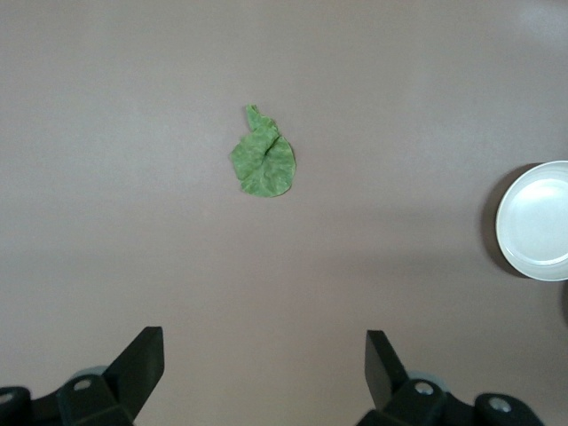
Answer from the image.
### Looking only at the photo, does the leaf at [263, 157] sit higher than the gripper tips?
yes

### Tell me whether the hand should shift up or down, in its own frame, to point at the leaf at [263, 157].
up

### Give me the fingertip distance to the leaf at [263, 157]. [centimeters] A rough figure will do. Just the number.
43

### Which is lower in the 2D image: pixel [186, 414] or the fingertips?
pixel [186, 414]

